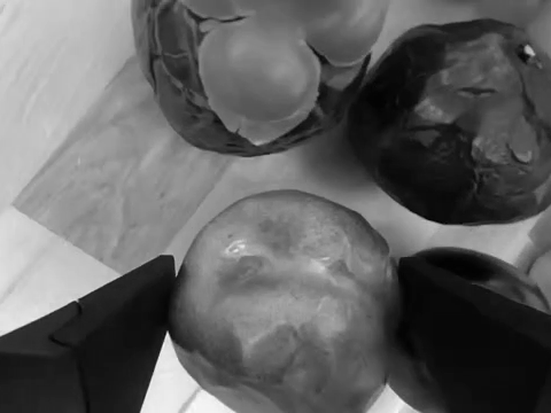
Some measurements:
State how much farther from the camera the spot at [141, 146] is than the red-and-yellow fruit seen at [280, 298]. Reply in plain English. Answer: Measured from the camera, the spot at [141, 146] sits behind the red-and-yellow fruit seen at [280, 298] by 0.035 m.
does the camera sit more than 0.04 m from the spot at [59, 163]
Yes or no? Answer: yes
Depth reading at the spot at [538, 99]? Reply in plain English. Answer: From the viewpoint of this photo, the spot at [538, 99] is 0.096 m away.
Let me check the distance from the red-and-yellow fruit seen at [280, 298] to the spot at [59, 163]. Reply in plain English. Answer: The red-and-yellow fruit seen at [280, 298] and the spot at [59, 163] sit about 0.079 m from each other.
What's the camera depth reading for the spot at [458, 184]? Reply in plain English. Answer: The camera sees the spot at [458, 184] at a depth of 0.100 m.
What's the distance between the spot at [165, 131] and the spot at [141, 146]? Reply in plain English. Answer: The spot at [141, 146] lies at a distance from the spot at [165, 131] of about 0.009 m.
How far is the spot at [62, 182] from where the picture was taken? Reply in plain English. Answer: From the viewpoint of this photo, the spot at [62, 182] is 0.109 m away.
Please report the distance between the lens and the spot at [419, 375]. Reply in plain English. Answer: The spot at [419, 375] lies at roughly 0.107 m from the camera.
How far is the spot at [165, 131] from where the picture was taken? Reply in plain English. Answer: The spot at [165, 131] lies at roughly 0.117 m from the camera.
